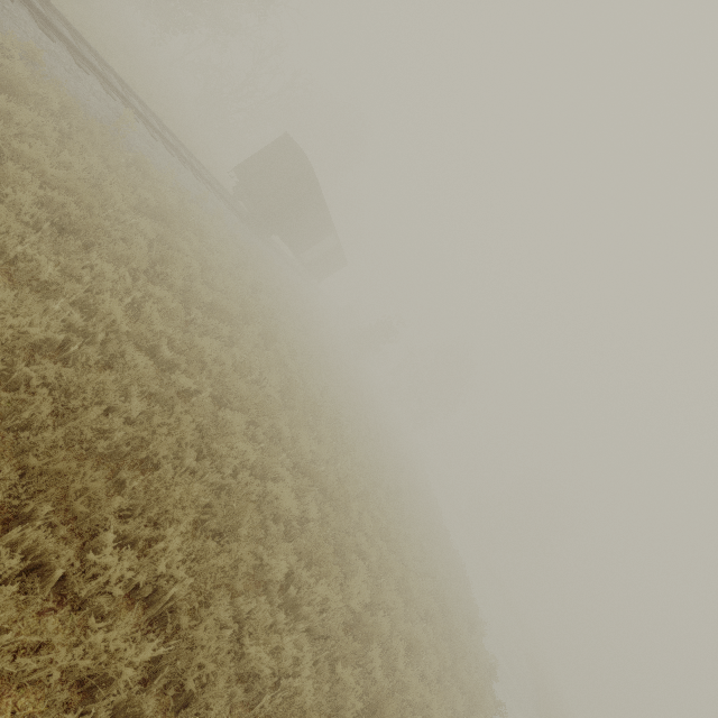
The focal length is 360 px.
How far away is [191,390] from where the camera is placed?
21.2 feet

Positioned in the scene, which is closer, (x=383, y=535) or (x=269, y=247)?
(x=383, y=535)

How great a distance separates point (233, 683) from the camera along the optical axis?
12.9 ft

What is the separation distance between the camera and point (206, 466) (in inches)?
220

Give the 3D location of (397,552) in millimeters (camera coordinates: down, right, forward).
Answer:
(6351, 1270, 11781)

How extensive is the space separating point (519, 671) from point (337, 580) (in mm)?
28812

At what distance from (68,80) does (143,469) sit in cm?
1004

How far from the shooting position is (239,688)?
13.4 ft

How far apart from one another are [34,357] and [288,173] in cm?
1883

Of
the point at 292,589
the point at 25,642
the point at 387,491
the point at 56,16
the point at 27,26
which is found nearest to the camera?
the point at 25,642

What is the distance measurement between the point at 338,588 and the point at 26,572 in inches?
209

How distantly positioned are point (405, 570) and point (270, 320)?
32.3 feet

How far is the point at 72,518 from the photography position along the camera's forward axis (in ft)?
11.8

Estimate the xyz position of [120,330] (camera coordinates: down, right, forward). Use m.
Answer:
(-0.41, -3.44, 5.18)

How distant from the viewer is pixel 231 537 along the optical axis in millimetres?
5141

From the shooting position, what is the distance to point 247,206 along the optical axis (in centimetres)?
2095

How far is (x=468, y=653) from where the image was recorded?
13.1m

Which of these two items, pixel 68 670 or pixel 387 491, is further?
pixel 387 491

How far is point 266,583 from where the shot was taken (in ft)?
18.4

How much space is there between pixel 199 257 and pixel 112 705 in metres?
10.1

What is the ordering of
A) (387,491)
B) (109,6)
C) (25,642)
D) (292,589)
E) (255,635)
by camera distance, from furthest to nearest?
(109,6)
(387,491)
(292,589)
(255,635)
(25,642)

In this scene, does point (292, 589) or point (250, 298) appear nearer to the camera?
point (292, 589)
